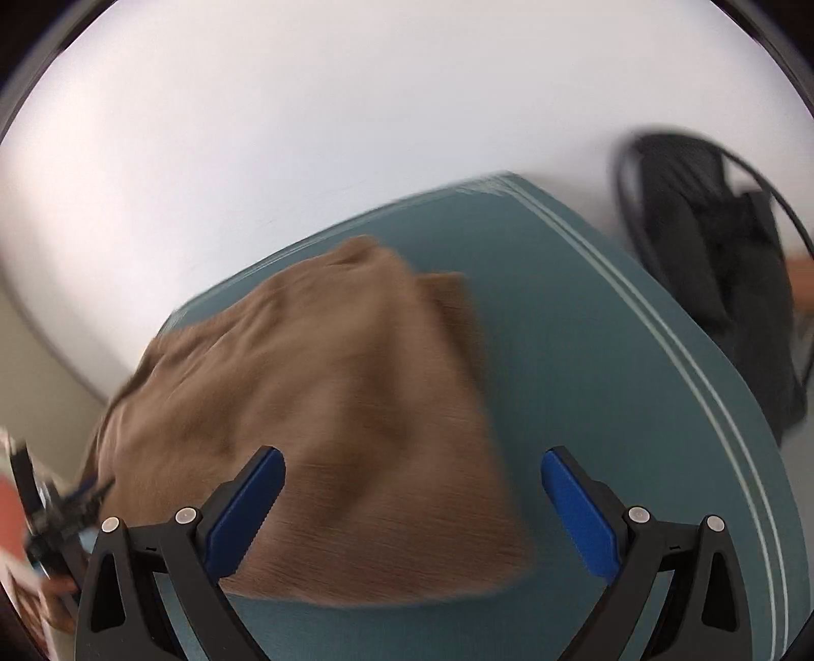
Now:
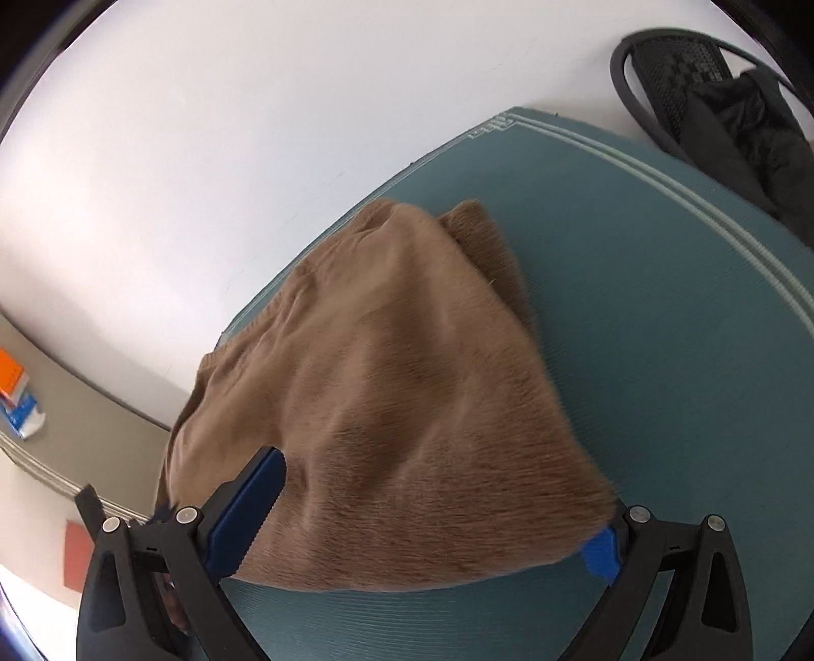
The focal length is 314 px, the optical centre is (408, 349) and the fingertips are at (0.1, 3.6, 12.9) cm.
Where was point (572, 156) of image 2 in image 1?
[549, 239]
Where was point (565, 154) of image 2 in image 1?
[544, 236]
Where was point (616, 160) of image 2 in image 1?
[588, 254]
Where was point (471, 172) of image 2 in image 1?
[451, 230]
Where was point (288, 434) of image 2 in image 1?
[244, 448]
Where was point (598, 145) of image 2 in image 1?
[571, 237]
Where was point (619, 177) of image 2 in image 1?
[587, 272]
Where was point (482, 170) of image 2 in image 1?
[461, 232]
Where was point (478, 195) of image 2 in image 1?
[458, 256]
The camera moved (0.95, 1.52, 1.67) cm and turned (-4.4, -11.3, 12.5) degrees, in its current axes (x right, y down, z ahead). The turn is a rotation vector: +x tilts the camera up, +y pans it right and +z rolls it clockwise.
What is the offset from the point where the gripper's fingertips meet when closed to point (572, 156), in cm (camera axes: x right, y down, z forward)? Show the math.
Match in image 1: (549, 239)
Lens distortion: too large to triangulate
Estimated depth: about 19.2 cm
Right of the camera: about 13.2 cm
Down from the camera: about -15.6 cm
Offset = (right, down, depth) - fingertips = (13.2, -15.6, 19.2) - (0.1, 3.6, 12.9) = (13.1, -19.2, 6.3) cm
Between the fingers? no
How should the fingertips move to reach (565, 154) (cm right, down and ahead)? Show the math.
Match in image 1: (544, 236)
Lens distortion: too large to triangulate
Estimated depth: about 19.7 cm
Right of the camera: about 12.9 cm
Down from the camera: about -16.0 cm
Offset = (right, down, depth) - fingertips = (12.9, -16.0, 19.7) - (0.1, 3.6, 12.9) = (12.8, -19.6, 6.8) cm
Between the fingers? no
